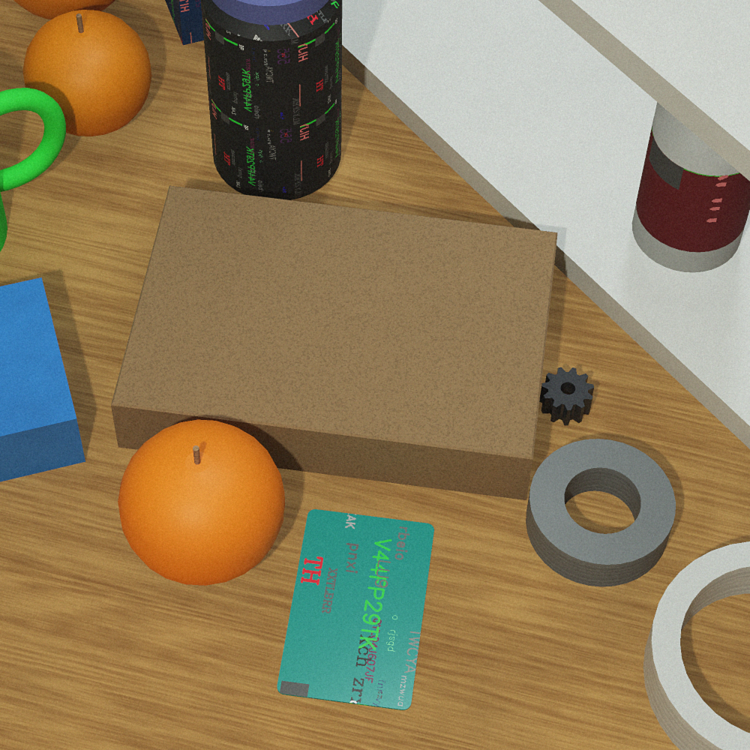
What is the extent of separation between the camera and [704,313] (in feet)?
2.76

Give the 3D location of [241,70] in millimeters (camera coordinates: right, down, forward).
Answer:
(-58, -132, 814)

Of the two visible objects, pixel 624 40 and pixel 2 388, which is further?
pixel 2 388

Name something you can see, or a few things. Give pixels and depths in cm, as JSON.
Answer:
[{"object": "box", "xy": [344, 339], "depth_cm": 80.3}]

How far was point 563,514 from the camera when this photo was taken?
773mm

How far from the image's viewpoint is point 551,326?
851 millimetres

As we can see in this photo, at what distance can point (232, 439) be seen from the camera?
0.74m

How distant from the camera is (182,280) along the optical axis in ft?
2.69

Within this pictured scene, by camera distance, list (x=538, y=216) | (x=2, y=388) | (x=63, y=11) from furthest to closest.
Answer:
(x=63, y=11)
(x=538, y=216)
(x=2, y=388)

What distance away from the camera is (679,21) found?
74.1cm

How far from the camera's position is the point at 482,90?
91.4 cm

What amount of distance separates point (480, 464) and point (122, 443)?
0.509ft

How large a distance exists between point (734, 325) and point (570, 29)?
19.4 centimetres

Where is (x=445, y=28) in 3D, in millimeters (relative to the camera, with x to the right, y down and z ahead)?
(36, -174, 938)

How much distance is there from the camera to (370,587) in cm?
77.3

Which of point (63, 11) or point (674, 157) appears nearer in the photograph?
point (674, 157)

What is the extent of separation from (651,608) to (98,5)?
0.41 m

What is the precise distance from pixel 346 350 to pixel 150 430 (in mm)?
90
